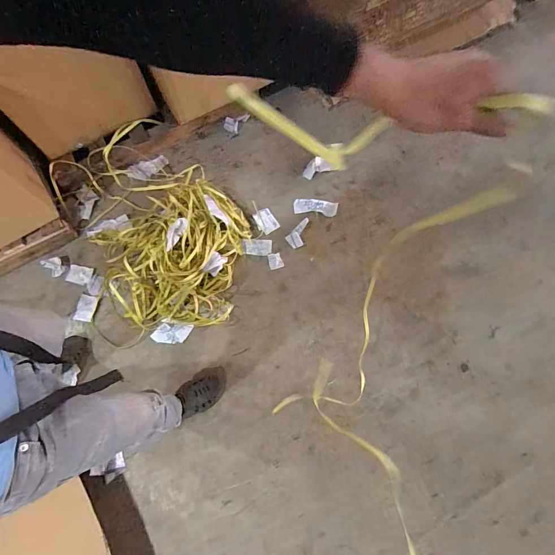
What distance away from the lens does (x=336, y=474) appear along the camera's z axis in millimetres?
1189

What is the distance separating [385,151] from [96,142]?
132.7 centimetres

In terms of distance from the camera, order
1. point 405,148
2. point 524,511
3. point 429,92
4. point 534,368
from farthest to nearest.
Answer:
point 405,148, point 534,368, point 524,511, point 429,92

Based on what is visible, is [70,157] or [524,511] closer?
[524,511]

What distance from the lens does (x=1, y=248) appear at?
1345 mm

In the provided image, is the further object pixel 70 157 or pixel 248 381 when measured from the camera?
pixel 70 157

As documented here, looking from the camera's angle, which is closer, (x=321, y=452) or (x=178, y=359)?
(x=321, y=452)

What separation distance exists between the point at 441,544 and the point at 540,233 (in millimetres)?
1314

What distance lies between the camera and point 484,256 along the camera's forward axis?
1.477 m

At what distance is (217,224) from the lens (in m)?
1.423

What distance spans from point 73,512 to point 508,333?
1745 millimetres

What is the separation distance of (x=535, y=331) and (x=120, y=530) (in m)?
1.729

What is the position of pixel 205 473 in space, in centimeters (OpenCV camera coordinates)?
(-25.7, 70.1, 120.0)

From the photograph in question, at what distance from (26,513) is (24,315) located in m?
0.847

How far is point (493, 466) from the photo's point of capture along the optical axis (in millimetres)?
1184

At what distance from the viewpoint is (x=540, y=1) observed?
1.831m

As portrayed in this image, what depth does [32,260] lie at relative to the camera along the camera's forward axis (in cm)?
143.7

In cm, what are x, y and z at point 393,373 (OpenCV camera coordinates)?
(45.4, 37.8, 132.0)

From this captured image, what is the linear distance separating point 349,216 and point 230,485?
1.178 m

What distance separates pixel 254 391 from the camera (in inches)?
50.87

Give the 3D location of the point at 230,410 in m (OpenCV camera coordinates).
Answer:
(-0.176, 0.502, 1.268)

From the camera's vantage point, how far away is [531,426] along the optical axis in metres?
1.277

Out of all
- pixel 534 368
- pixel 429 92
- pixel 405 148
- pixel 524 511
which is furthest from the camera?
pixel 405 148
